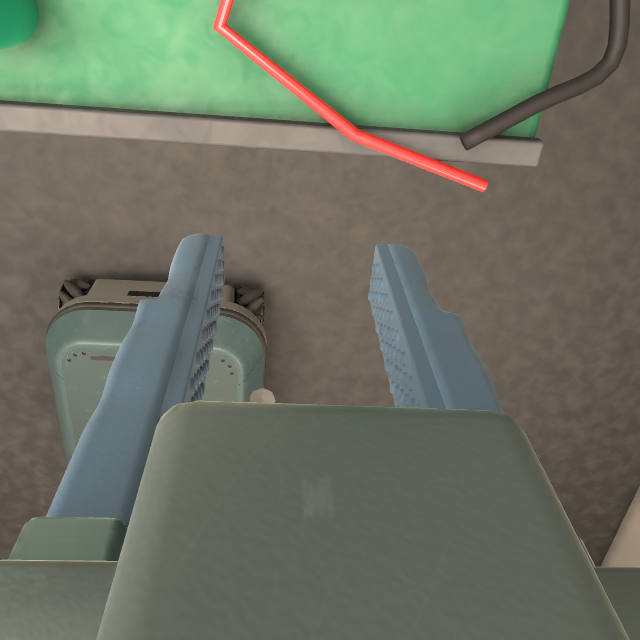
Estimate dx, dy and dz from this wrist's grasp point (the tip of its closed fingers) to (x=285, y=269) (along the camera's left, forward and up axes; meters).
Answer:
(0.078, 1.299, 0.108)

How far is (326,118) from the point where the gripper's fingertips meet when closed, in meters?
0.399

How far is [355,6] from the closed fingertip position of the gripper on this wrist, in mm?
428

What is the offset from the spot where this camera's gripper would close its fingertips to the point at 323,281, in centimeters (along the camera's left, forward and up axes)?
(-1.5, 132.1, 8.0)

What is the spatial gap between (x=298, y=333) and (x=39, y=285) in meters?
0.643

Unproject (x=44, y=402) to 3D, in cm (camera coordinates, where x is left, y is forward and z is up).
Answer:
(74.9, 164.0, -22.4)

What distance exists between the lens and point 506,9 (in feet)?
1.701

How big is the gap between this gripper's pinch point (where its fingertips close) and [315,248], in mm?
1284

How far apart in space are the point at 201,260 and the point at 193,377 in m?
0.042

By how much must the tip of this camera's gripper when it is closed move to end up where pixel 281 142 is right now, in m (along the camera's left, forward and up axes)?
(0.029, 0.382, 0.147)

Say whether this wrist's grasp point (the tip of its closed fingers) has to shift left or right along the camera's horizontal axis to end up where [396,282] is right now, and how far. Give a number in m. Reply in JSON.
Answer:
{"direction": "right", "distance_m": 0.024}

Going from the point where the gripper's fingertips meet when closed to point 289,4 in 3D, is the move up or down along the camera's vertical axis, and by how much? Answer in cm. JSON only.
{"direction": "up", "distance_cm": 25.1}

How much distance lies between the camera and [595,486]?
190.8 cm

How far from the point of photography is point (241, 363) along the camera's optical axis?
129.4 centimetres

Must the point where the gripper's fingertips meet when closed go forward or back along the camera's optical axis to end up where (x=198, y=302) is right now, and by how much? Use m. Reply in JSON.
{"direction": "back", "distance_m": 0.039}

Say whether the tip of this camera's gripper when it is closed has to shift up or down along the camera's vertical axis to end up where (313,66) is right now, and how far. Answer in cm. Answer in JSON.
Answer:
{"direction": "up", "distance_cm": 21.0}

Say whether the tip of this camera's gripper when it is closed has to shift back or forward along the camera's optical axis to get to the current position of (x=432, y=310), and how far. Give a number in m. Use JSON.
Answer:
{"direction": "back", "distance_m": 0.035}

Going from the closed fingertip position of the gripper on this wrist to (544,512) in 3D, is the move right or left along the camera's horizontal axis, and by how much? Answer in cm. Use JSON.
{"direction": "right", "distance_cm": 2.2}

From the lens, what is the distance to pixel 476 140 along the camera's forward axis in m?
0.543

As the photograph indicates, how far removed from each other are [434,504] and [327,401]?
5.429 feet
